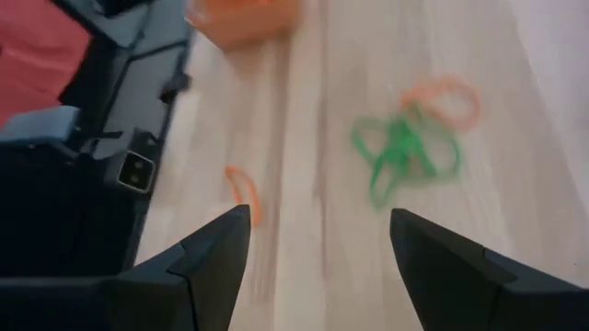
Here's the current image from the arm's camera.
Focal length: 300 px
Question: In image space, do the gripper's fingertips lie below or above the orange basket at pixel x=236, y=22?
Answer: below

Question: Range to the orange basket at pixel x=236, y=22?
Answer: 388mm

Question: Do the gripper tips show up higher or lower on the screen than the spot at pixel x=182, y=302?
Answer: higher

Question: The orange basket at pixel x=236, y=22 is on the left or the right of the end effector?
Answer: left

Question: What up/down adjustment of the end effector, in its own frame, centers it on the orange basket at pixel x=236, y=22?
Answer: 96mm up

